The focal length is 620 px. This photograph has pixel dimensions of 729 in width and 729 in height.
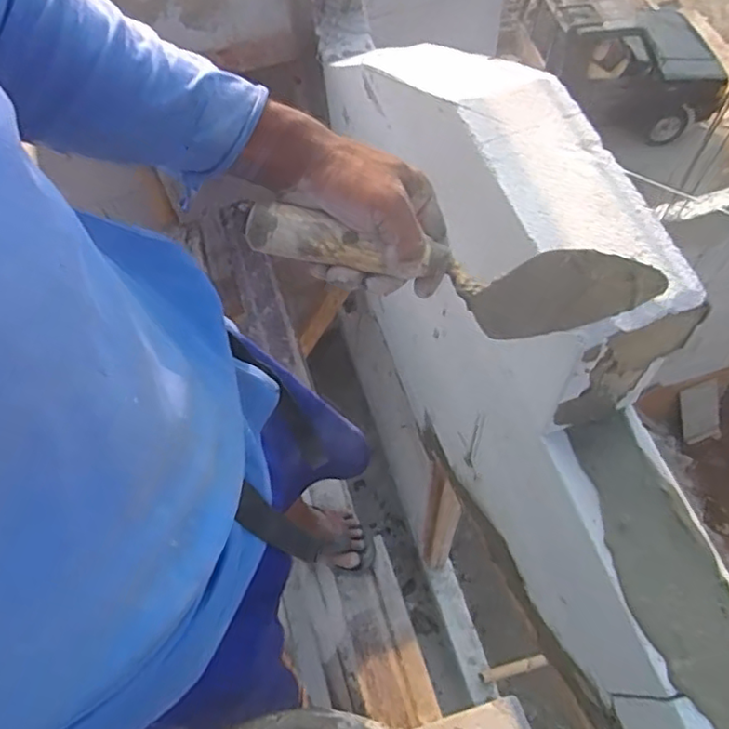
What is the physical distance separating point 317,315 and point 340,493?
54.3 cm

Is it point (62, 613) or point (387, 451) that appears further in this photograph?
point (387, 451)

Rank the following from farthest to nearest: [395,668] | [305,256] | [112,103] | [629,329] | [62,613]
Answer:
1. [395,668]
2. [629,329]
3. [305,256]
4. [112,103]
5. [62,613]

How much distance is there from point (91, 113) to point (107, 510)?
224 mm

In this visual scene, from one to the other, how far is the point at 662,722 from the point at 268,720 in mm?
357

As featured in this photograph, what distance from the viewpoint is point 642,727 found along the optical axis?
2.027 feet

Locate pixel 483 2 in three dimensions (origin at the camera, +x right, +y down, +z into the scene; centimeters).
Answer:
(31.3, -95.0, 163.8)

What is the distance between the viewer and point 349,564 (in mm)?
1146

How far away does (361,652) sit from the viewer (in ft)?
3.589

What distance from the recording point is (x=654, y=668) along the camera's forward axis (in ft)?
1.736

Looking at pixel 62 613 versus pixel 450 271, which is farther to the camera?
pixel 450 271

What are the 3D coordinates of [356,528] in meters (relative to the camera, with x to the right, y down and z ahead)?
(-0.015, 0.309, 1.176)

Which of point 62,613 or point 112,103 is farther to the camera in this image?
point 112,103

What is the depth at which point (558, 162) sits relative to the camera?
1.691 ft

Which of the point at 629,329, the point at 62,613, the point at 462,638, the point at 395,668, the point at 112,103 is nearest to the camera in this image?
the point at 62,613

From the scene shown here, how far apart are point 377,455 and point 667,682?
1.931m

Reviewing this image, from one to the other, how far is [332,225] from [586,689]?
67.9 centimetres

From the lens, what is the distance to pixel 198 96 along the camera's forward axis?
1.147 ft

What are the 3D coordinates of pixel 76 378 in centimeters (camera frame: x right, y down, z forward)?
(-9.1, 0.5, 19.8)

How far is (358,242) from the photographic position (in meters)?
0.394

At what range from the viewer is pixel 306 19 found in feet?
3.806

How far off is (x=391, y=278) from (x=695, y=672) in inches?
16.39

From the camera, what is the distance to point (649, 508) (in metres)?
0.578
